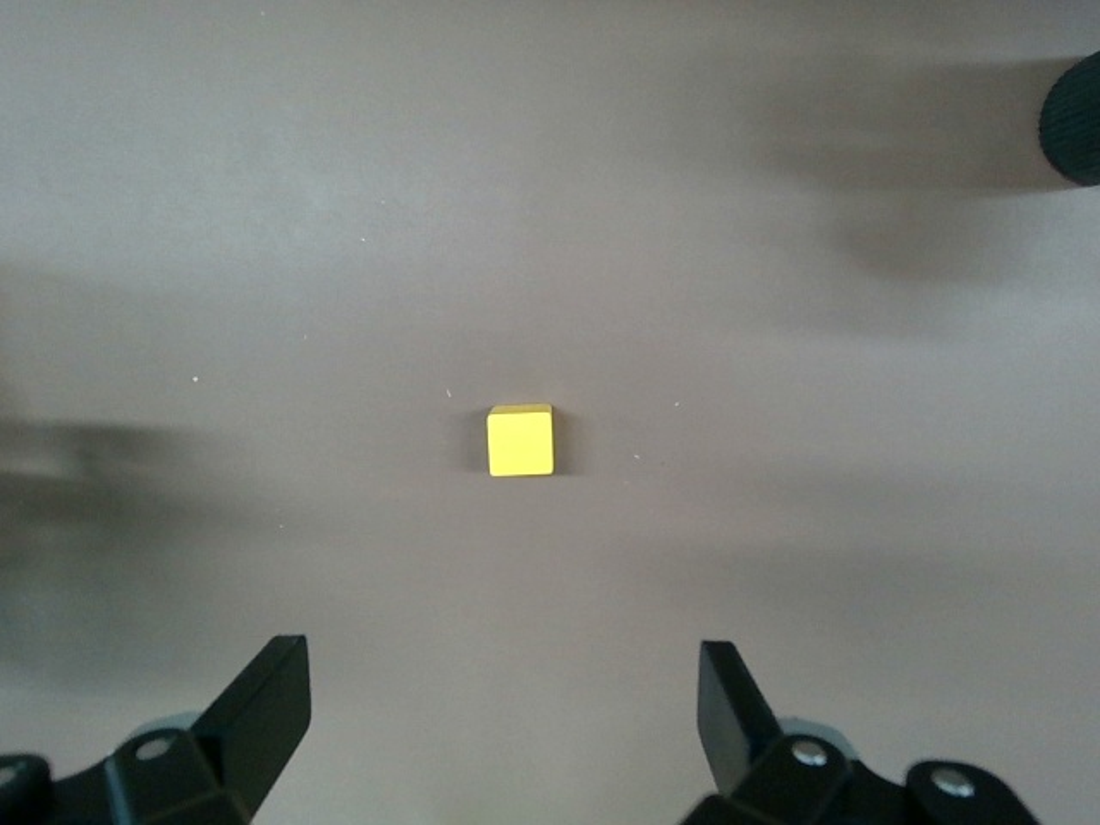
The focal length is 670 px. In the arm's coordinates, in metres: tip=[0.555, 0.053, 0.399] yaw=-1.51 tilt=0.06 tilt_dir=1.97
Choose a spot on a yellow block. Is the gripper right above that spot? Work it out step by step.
Yellow block: at (521, 428)
Where the gripper would land: (562, 421)
Error right in the image ≈ -0.030 m
Error up in the image ≈ 0.002 m
Image right, in the arm's axes = (cos(yaw), sin(yaw)) = (cos(-1.51), sin(-1.51)) = (0.061, -0.998)
Image up, in the arm's axes = (-sin(yaw), cos(yaw)) = (0.998, 0.061)
Move = error right · image right + error up · image up = -0.030 · (0.061, -0.998) + 0.002 · (0.998, 0.061) = (0.000, 0.030) m
Target = tip + move = (0.555, 0.053) + (0.000, 0.030) = (0.555, 0.083) m
Length of the move = √(0.000² + 0.030²) = 0.030 m
Lined up (within 0.02 m)? 0.030 ≥ 0.02, so no
